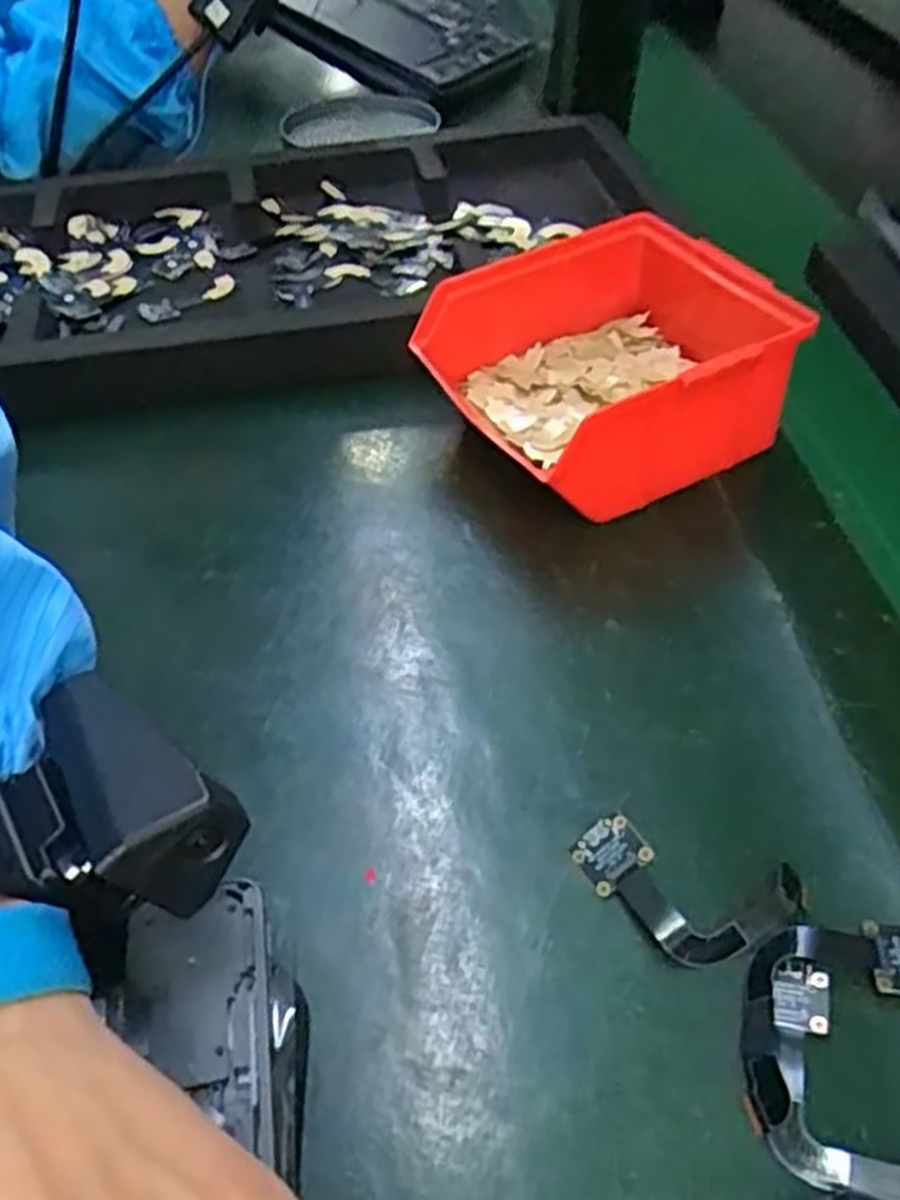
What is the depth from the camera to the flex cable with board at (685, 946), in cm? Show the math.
Edges: (569, 848), (801, 917)
Real size across the view ≈ 7.1 cm
Size in the image = √((801 − 569)² + (917 − 848)²) = 242 px
Focal length ≈ 920 px
Depth = focal length × real size ÷ size in the image = 920 × 7.1 ÷ 242 = 27.0 cm
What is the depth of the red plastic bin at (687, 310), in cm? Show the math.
Edges: (490, 262), (744, 462)
Real size across the view ≈ 14.7 cm
Size in the image = √((744 − 490)² + (462 − 262)²) = 323 px
Depth = focal length × real size ÷ size in the image = 920 × 14.7 ÷ 323 = 41.9 cm
